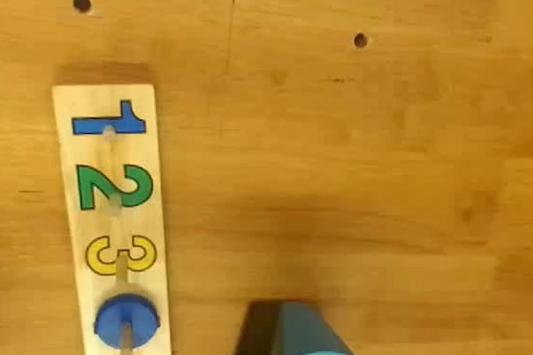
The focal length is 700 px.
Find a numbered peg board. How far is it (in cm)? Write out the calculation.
Position in the image: (102, 113)
Edges: (71, 246), (163, 235)
Span in pixels = sqrt((163 - 71)**2 + (246 - 235)**2) = 93 px
Physical span ~ 5.4 cm
Distance = focal length * physical span / span in pixels = 700 * 5.4 / 93 = 40.6 cm
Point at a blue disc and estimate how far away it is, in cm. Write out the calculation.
Position in the image: (123, 307)
Edges: (95, 321), (158, 321)
Span in pixels = 158 - 95 = 63 px
Physical span ~ 3.8 cm
Distance = focal length * physical span / span in pixels = 700 * 3.8 / 63 = 42.2 cm
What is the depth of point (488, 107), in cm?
47.2
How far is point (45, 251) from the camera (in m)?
0.43
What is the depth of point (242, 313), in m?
0.48
